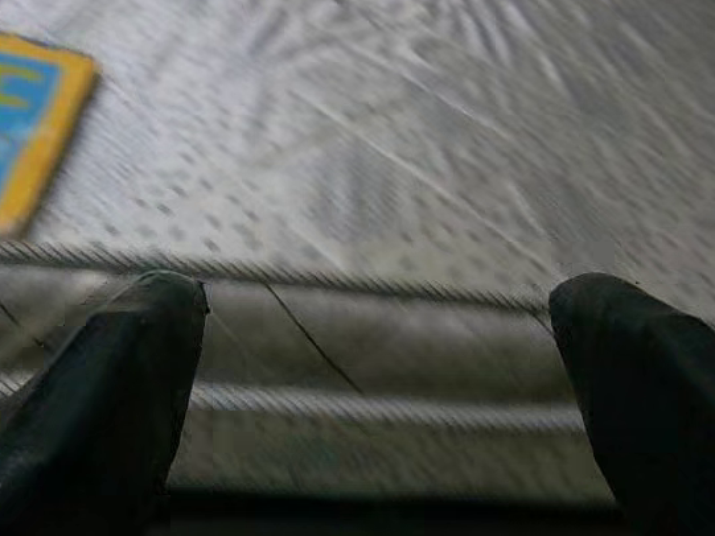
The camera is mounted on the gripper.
closer to camera (point 275,83 vs point 356,180): point 356,180
farther from lens, point 150,449 or point 101,210: point 101,210
point 231,482 depth value: 14 inches
depth of point 442,320: 11 inches
range point 275,83 to point 150,449: 14 inches
depth to point 176,309: 3 inches
